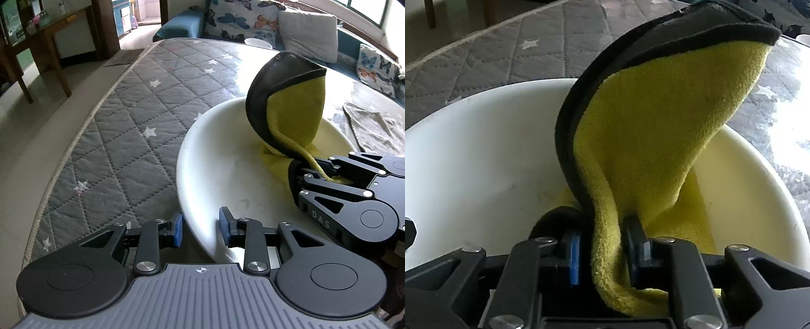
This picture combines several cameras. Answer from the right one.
camera distance the bowl at <471, 159> minus the spot at pixel <734, 37> (inches):
2
the black backing at <643, 45> range from camera (inches):
6
viewer distance to the spot at pixel <800, 38> (inches):
42
the spot at pixel <735, 43> distance from viewpoint (inches):
5
the spot at pixel <644, 83> or the spot at pixel <782, 64> farther away:
spot at pixel <782, 64>
the spot at pixel <472, 153> camera distance (inches):
8
